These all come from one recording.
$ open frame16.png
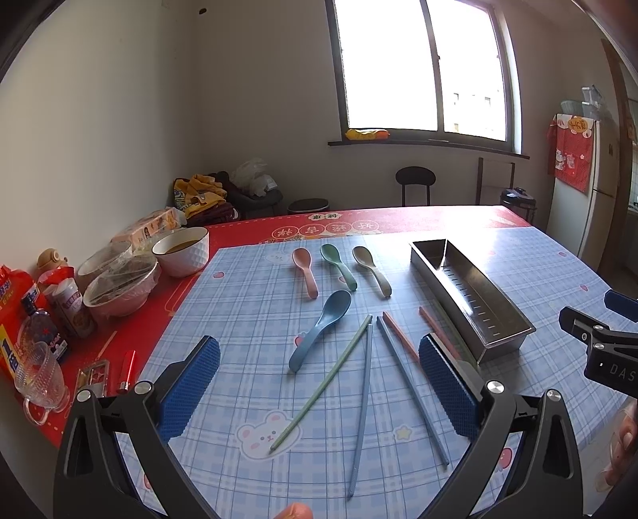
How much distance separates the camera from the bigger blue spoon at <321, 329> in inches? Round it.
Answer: About 12 inches from the camera.
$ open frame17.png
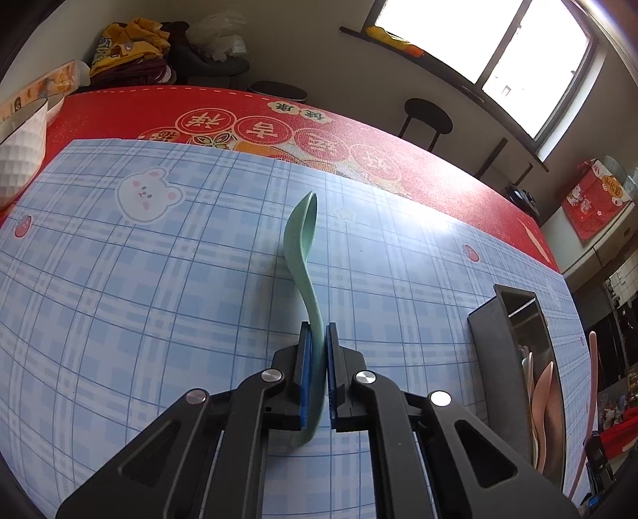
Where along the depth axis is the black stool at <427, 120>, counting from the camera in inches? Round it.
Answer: I'd estimate 35 inches.
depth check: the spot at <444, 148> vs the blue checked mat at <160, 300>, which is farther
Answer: Farther: the spot at <444, 148>
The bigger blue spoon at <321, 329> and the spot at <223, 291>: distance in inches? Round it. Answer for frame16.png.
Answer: Around 9 inches, point to point.
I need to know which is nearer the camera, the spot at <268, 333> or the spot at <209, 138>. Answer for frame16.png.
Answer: The spot at <268, 333> is closest.
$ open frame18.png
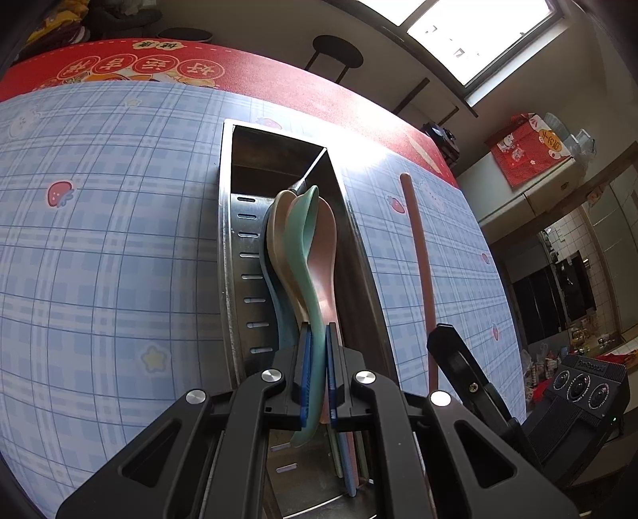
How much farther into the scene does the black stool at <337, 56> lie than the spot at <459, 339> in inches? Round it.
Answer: That's about 27 inches.
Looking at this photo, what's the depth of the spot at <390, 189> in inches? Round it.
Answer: It's about 12 inches away.
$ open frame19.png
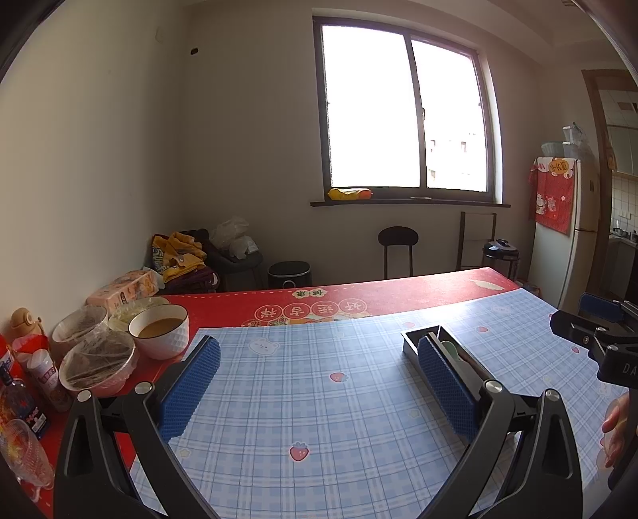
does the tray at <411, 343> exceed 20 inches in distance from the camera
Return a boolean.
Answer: False
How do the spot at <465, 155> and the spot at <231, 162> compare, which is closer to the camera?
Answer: The spot at <231, 162>, by the look of it.
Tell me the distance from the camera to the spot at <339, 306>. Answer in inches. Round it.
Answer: 25 inches or so.
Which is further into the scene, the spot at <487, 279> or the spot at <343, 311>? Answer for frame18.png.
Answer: It would be the spot at <487, 279>.
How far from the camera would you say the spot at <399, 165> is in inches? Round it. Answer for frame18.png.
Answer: About 14 inches from the camera.
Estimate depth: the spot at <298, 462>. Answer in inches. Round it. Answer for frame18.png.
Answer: It's 5 inches away.
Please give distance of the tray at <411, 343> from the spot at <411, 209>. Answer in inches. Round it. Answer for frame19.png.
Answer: Straight line: 48 inches.
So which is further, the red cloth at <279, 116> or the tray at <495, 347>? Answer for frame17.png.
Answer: Farther: the red cloth
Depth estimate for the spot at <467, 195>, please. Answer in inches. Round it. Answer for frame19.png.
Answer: I'd estimate 61 inches.
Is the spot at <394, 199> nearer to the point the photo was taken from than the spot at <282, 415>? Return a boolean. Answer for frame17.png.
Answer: False
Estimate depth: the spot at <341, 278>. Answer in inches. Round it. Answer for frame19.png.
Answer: About 60 inches from the camera.
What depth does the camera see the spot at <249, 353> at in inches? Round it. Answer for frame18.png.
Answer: It's about 5 inches away.
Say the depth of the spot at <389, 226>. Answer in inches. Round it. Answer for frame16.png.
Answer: Roughly 25 inches.
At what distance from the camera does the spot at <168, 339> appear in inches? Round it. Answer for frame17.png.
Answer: About 4 inches from the camera.
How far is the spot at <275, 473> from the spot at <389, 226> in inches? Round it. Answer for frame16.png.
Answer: About 24 inches, straight-line.
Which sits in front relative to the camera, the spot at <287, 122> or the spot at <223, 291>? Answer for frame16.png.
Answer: the spot at <223, 291>
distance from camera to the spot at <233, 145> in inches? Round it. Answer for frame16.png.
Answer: It's 51 inches away.
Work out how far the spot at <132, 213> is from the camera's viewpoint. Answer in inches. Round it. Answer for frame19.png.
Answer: Somewhere near 31 inches.
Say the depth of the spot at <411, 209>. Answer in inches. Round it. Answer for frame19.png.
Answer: It's 56 inches away.
